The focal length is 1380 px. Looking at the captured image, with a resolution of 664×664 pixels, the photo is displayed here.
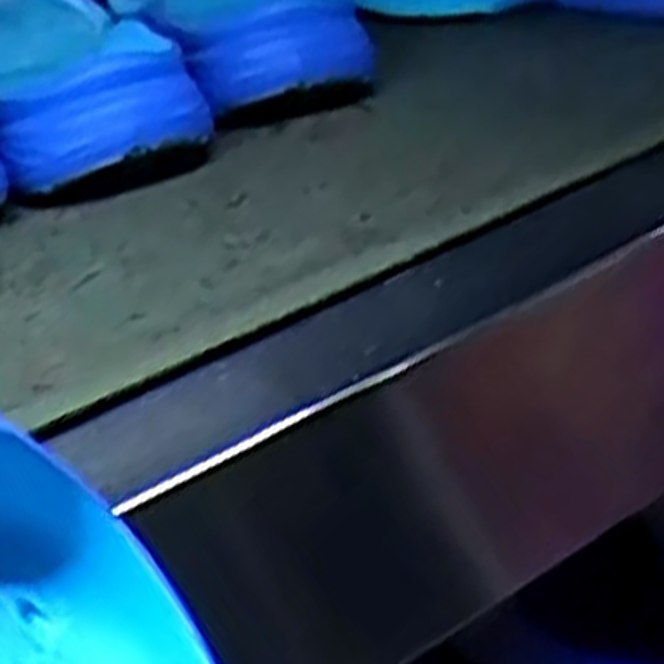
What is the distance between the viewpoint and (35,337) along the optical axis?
1.336 feet

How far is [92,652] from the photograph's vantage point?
0.244 m

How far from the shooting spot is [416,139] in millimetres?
530

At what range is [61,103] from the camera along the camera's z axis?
0.496m

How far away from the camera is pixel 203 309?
408 mm

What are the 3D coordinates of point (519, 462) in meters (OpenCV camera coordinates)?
(0.199, 0.138, 1.458)

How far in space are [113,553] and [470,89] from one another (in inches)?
14.77

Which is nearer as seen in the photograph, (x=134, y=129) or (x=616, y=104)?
(x=134, y=129)

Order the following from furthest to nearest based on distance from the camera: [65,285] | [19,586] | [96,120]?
[96,120] → [65,285] → [19,586]

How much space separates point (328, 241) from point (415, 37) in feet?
0.719

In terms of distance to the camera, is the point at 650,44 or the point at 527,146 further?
the point at 650,44

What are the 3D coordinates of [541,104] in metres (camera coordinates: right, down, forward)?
(0.084, -0.090, 0.559)

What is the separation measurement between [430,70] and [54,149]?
18.3cm

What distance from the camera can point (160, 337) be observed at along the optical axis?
394 millimetres

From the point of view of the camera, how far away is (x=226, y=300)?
0.414m

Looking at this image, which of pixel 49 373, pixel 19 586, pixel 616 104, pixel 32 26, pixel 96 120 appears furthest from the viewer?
pixel 32 26

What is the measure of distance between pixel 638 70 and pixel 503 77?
0.184ft

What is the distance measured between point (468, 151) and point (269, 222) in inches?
3.51

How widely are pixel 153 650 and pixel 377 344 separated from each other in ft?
0.447

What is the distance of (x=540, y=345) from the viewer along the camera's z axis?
1.345 metres

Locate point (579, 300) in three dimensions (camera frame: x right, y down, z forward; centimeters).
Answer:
(22.6, -2.8, 125.5)

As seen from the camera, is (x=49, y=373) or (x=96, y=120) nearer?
(x=49, y=373)

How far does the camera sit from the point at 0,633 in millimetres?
236
